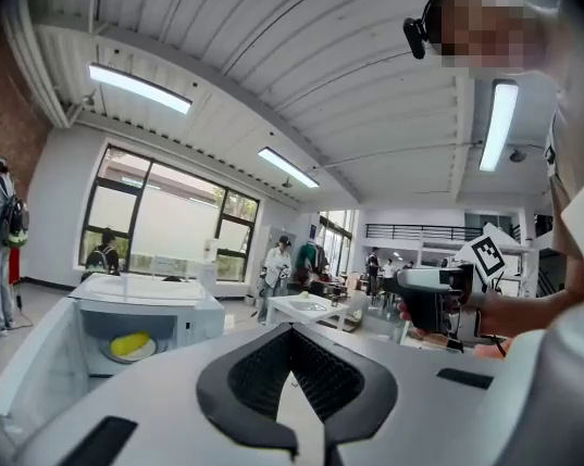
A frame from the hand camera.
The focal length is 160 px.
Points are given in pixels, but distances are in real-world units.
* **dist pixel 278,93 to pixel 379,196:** 2.93 m.
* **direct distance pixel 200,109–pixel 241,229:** 2.83 m.
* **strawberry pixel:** Not in this picture.
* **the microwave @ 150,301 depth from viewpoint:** 0.36 m.
